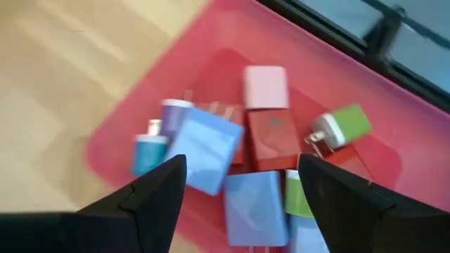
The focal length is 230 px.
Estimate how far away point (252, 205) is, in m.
0.18
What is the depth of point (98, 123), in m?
0.23
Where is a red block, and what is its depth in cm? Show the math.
Pixel: (275, 146)
Edges: (251, 141), (297, 137)
Size in the image = √((297 - 251)² + (141 - 137)²) = 46 px
Actual size ≈ 4.2 cm
Distance from the camera = focal length × actual size / size in the image = 230 × 4.2 / 46 = 21.0 cm
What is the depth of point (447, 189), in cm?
21.4
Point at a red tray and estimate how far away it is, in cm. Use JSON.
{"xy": [240, 35], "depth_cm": 24.0}
